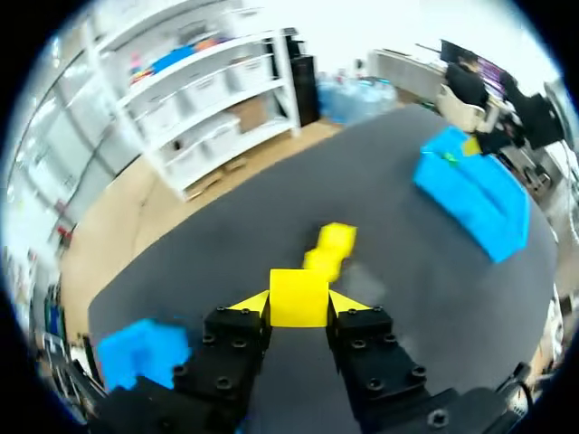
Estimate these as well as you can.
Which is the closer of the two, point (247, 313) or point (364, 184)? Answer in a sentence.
Point (247, 313) sits closer.
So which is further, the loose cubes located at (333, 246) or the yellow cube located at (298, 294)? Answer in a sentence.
The loose cubes are farther.
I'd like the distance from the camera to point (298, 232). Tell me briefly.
Maybe 10 in.
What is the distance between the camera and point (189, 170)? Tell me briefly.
Roughly 49 in from the viewpoint.
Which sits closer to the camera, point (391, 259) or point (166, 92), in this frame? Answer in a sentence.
The nearer one is point (391, 259).
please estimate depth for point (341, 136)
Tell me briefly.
Somewhere near 15 in.
